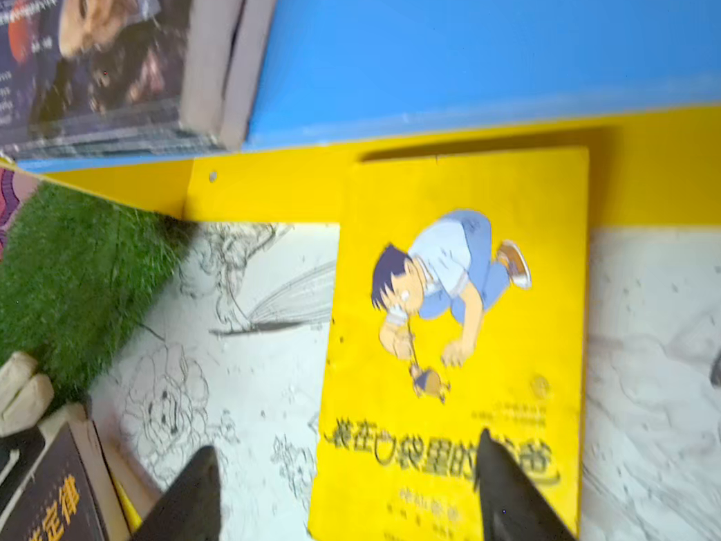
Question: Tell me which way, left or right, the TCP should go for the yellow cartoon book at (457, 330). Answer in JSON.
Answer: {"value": "right"}

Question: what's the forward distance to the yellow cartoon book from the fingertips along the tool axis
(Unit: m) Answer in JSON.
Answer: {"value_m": 0.128}

